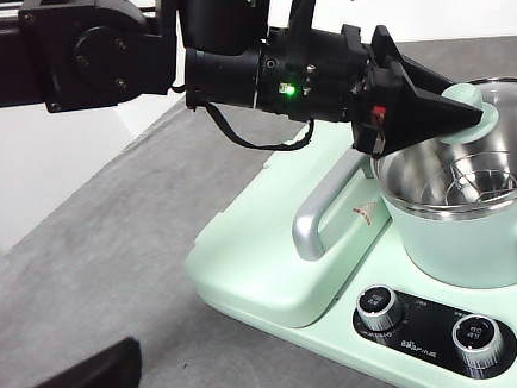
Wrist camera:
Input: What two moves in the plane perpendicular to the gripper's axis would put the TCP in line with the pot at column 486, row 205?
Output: Aligning the claw with the pot at column 486, row 205 in the gripper's frame takes 10.0cm to the right and 4.7cm down.
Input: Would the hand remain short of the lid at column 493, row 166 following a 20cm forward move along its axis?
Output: Yes.
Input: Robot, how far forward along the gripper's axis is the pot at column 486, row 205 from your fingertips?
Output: The gripper's remaining advance to be level with the pot at column 486, row 205 is 23.9cm.
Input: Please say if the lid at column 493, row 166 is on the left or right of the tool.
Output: To reach the lid at column 493, row 166, the hand has to go right.
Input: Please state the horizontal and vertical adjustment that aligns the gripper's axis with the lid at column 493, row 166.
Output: To line the gripper up with the lid at column 493, row 166 in its own frame, it should move 12.4cm to the right and 4.0cm down.
